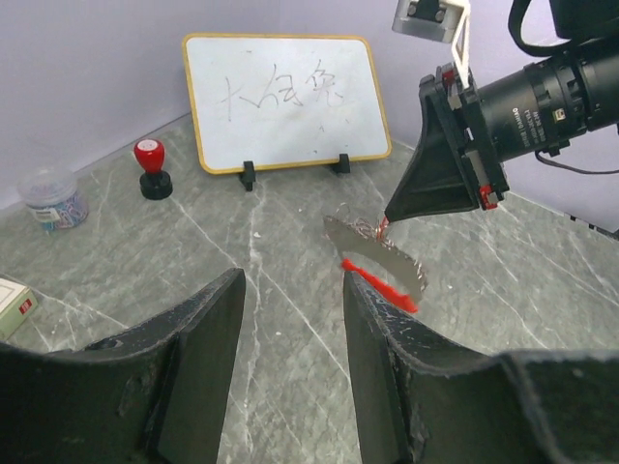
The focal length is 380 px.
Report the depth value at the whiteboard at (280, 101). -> 57 centimeters
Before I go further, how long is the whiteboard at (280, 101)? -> 30 centimeters
